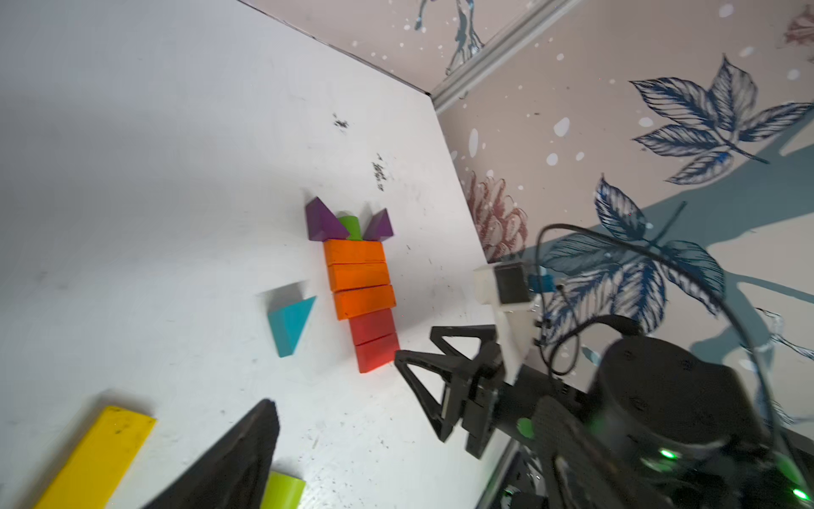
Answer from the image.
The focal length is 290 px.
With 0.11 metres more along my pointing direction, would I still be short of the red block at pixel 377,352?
Yes
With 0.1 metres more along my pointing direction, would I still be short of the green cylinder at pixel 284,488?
No
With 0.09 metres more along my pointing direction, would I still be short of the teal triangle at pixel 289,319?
Yes
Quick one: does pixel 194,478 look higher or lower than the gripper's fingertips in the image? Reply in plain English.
In the image, pixel 194,478 appears lower than the gripper's fingertips.
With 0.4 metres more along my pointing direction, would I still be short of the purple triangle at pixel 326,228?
No
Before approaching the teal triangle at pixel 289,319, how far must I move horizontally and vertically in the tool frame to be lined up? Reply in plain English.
To center the teal triangle at pixel 289,319 on the tool axis, the gripper moves 106 millimetres left and 84 millimetres down.
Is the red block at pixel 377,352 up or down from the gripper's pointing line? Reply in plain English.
In the tool frame, pointing straight at the red block at pixel 377,352 requires the gripper to move down.
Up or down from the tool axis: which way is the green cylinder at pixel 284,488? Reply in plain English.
In the gripper's own frame, pointing straight at the green cylinder at pixel 284,488 requires the gripper to move down.
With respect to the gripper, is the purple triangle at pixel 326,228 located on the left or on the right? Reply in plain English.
Relative to the gripper, the purple triangle at pixel 326,228 is on the left.
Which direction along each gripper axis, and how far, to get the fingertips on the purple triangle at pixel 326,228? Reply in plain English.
In the gripper's frame, the offset from the fingertips to the purple triangle at pixel 326,228 is 90 millimetres left, 40 millimetres down and 240 millimetres forward.
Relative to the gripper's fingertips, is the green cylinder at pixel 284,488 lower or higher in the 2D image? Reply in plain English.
The green cylinder at pixel 284,488 is lower in the 2D image.
